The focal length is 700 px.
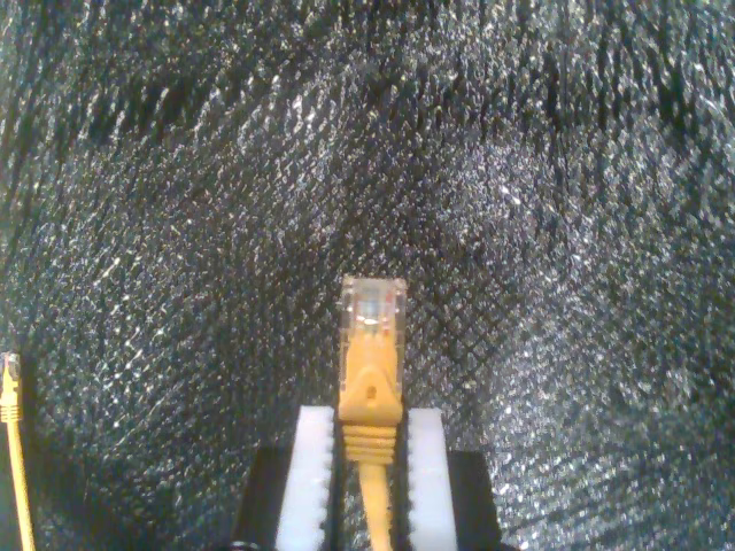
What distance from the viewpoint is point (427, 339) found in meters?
0.36

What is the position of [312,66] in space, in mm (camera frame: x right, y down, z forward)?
(-32, -106, 358)

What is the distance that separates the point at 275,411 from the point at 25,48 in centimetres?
23.3

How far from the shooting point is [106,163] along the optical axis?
37.2cm

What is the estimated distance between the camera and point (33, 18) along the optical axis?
372 mm

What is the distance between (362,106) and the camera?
0.36m

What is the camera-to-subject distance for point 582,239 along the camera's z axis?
35.1 cm

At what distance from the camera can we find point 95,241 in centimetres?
37.5

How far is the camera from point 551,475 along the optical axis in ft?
0.69

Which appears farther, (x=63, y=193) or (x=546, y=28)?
(x=63, y=193)

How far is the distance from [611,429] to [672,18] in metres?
0.20

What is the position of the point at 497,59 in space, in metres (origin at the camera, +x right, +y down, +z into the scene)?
(0.061, -0.106, 0.349)

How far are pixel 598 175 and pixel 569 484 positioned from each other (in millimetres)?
190

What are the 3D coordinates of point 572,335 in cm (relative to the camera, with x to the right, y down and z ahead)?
(9.9, 3.2, 35.4)

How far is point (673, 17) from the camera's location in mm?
340

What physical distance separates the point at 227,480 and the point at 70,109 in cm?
21.3

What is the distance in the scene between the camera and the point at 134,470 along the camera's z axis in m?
0.38

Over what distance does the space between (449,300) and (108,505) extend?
0.21m

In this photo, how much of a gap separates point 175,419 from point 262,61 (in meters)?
0.19
